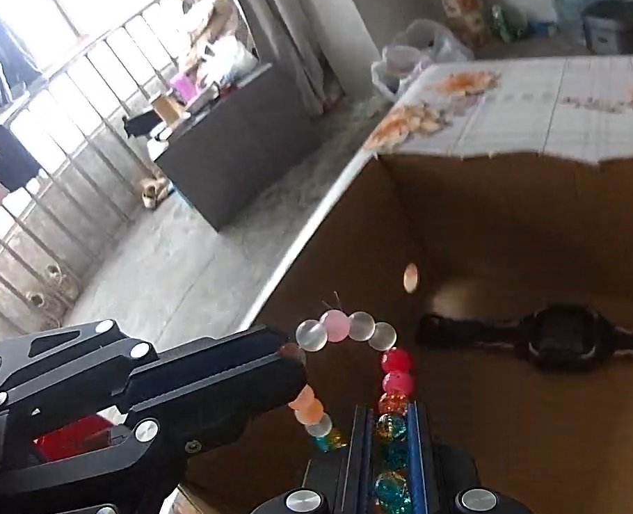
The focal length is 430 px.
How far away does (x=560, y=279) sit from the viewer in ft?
0.837

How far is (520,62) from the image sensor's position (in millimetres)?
537

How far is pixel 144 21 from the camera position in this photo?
2.222 m

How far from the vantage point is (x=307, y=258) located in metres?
0.222

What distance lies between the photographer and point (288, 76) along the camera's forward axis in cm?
164.9

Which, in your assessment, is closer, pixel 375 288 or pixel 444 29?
pixel 375 288

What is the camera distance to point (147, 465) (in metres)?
0.092

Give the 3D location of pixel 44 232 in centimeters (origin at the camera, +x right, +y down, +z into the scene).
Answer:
(-157.9, -19.4, 211.9)

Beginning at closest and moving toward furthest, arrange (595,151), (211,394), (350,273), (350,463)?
(350,463)
(211,394)
(350,273)
(595,151)

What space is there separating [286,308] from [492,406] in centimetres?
14.1

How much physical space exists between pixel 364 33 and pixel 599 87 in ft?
4.770

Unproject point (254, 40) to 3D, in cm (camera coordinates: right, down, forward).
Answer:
(-30.5, -95.5, 172.1)

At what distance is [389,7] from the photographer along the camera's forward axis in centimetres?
168.4

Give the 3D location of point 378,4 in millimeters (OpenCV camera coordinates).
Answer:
(212, -1114, 1637)

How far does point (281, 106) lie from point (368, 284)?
5.082 ft

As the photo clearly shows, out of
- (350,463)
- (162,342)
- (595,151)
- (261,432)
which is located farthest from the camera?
(162,342)

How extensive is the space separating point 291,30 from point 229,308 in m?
1.222

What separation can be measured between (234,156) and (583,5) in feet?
5.044

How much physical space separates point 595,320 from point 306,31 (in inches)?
73.74

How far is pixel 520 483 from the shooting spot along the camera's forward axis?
0.196m

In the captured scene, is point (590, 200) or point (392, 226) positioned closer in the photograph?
point (590, 200)

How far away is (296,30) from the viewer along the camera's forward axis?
5.637 feet
